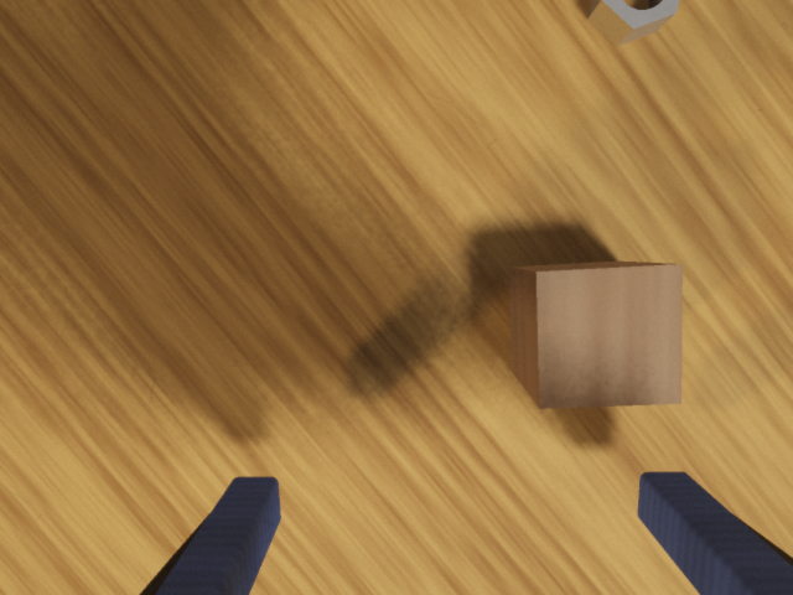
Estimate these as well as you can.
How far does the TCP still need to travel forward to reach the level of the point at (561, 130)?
1.0 inches.

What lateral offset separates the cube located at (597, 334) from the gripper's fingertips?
Right 1.0 inches.

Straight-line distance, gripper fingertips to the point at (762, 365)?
3.3 inches.

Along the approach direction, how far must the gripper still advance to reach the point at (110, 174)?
1.1 inches.

